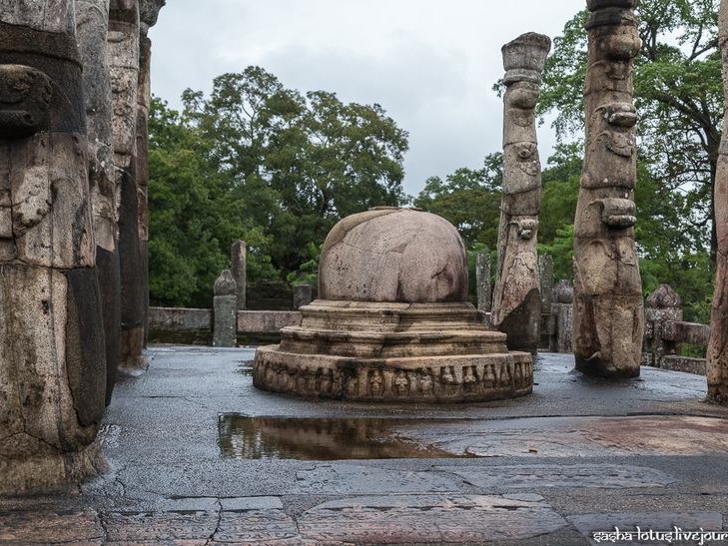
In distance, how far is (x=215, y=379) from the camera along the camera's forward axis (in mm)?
8773

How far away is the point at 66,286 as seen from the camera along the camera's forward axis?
371 centimetres

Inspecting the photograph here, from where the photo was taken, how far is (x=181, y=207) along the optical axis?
2635 centimetres

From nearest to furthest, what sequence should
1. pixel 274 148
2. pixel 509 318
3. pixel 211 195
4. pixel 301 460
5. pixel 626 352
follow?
pixel 301 460 → pixel 626 352 → pixel 509 318 → pixel 211 195 → pixel 274 148

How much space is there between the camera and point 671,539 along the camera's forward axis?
125 inches

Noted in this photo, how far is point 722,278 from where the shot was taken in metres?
6.97

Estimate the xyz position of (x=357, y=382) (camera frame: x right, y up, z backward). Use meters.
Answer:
(-0.06, -0.94, -7.03)

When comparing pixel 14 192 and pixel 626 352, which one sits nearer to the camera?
pixel 14 192

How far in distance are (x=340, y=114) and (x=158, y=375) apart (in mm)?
30312

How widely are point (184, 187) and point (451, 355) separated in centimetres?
2039

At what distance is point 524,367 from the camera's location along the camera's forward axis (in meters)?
7.71

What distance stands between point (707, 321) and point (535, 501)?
663 inches

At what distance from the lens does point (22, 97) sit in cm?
355

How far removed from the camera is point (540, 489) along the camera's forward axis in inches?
153

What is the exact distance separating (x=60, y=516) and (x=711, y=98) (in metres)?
23.3

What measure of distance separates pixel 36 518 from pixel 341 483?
1.38 metres

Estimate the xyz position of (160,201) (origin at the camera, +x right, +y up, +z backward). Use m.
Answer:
(-6.37, 2.25, -25.70)

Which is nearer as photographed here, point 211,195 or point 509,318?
point 509,318

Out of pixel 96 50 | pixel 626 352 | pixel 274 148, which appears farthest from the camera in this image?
pixel 274 148

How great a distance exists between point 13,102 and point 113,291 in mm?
2994

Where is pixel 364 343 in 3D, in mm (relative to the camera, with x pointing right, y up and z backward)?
(0, -625, -7216)

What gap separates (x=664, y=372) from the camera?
35.5 ft

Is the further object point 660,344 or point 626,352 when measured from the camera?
point 660,344
